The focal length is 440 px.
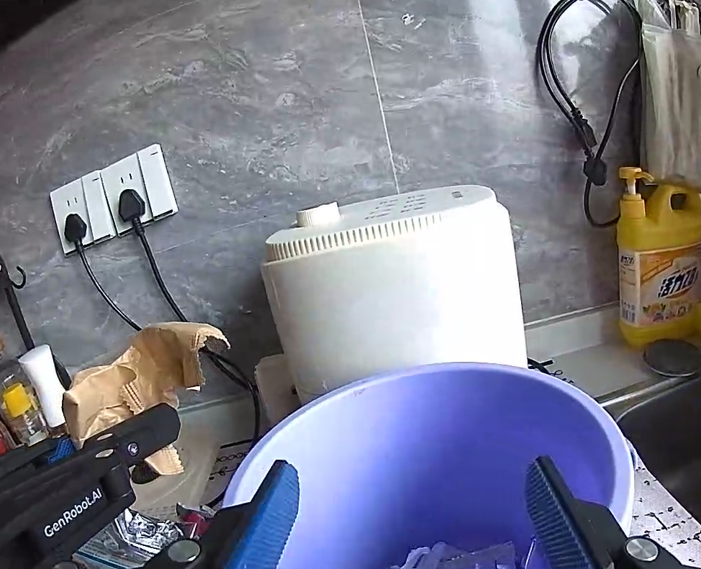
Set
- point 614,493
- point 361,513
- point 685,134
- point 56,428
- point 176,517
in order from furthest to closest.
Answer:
point 56,428, point 685,134, point 176,517, point 361,513, point 614,493

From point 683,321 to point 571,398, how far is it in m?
0.429

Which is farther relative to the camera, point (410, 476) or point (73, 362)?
point (73, 362)

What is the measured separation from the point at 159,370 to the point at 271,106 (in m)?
0.379

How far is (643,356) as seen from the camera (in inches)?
18.67

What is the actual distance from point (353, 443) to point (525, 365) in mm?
160

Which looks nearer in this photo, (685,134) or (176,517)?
(176,517)

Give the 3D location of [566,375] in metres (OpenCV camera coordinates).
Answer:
(0.270, 0.111, 0.501)

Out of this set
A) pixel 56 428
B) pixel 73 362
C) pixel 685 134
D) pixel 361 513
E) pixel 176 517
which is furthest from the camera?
pixel 73 362

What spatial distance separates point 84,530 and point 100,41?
576 mm

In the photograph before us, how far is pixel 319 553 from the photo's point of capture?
0.242 meters

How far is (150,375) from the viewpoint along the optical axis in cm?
19.3

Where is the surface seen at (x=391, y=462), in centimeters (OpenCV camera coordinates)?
(2.6, 11.9, 27.9)

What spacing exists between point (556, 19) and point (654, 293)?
38.0 cm

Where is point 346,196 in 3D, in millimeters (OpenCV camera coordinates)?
(-6, -104, 512)

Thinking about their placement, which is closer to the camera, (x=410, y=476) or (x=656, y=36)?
(x=410, y=476)

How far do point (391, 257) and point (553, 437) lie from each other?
0.493ft

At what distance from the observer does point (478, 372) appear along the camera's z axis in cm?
25.5

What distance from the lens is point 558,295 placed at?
54.7 centimetres

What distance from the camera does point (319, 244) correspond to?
0.987ft

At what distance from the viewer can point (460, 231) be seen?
287mm

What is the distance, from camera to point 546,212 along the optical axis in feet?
1.705

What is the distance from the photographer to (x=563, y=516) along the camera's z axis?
0.259 feet
